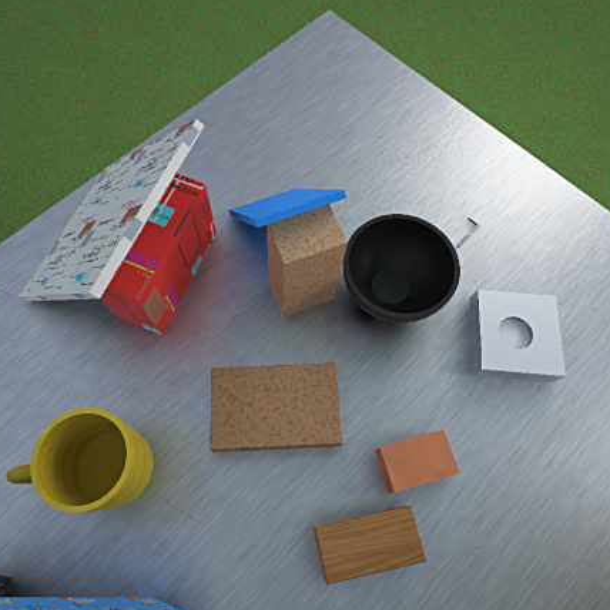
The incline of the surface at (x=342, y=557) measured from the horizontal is 0°.
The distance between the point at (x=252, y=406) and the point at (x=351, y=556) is 14.2 centimetres.
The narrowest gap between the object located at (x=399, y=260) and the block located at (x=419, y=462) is 9.6 centimetres.
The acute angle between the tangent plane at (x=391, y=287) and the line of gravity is 90°.
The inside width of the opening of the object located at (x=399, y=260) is 9.7 centimetres.
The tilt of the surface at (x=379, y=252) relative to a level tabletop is 46°.
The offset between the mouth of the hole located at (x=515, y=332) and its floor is 0.6 centimetres.
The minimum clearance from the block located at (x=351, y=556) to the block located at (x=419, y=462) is 1.2 centimetres.
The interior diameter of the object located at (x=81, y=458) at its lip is 6.6 centimetres.
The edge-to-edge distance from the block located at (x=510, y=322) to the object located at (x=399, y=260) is 3.2 centimetres.
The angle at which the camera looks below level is 68°.
